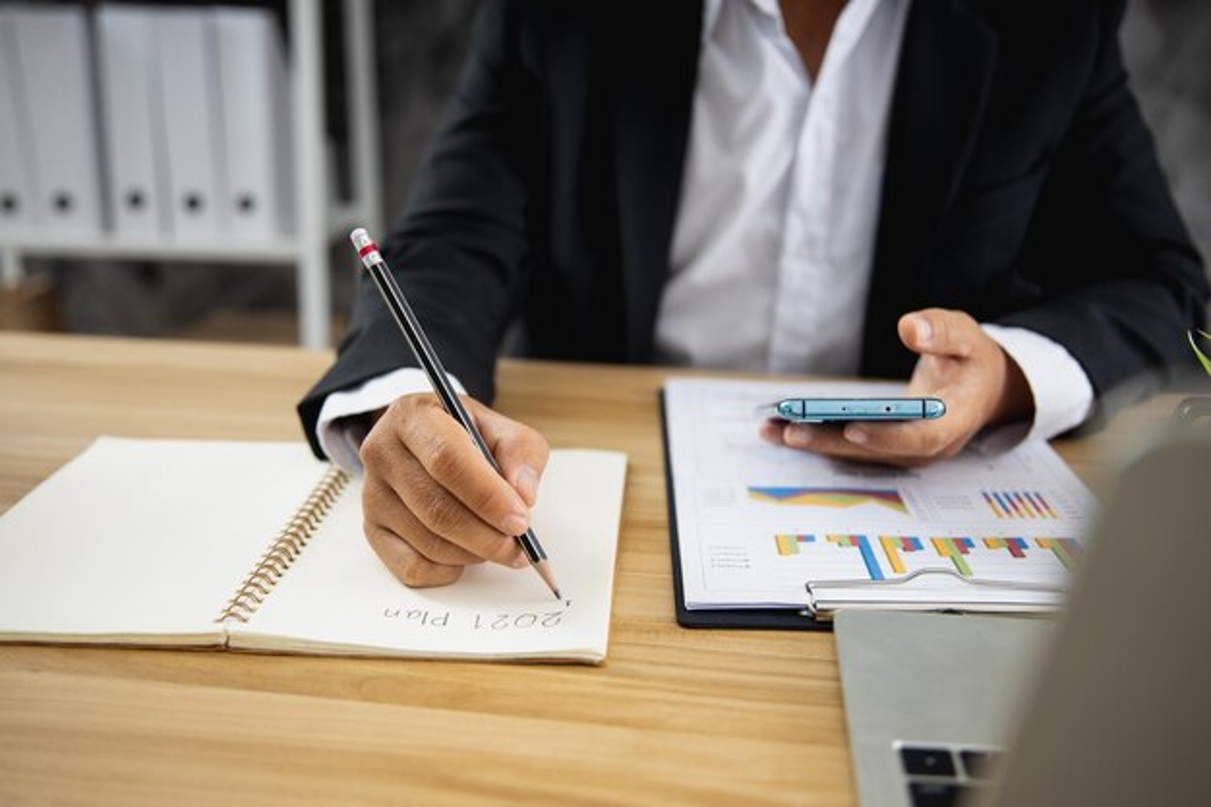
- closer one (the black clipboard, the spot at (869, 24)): the black clipboard
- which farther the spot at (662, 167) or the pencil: the spot at (662, 167)
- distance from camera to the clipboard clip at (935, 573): 0.637 m
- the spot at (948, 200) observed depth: 0.952 m
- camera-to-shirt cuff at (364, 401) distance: 0.730 m
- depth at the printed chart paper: 0.695 m
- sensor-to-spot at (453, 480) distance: 0.619 m
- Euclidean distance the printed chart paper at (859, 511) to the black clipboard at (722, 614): 0.109 m
